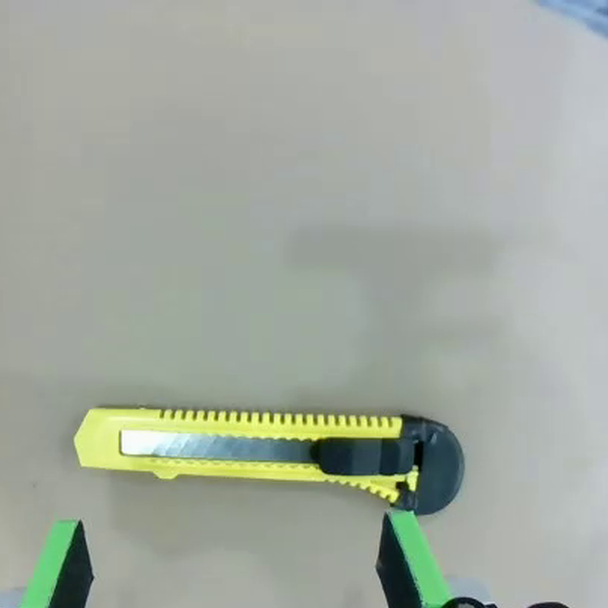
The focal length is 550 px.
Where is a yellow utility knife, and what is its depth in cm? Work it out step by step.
Position in the image: (404, 458)
Edges: (85, 419), (462, 471)
Size in the image = √((462 − 85)² + (471 − 419)²) = 381 px
Actual size ≈ 14.4 cm
Depth = focal length × actual size / size in the image = 550 × 14.4 / 381 = 20.8 cm
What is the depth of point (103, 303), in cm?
20.0
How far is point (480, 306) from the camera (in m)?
0.20
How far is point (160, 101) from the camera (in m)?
0.19
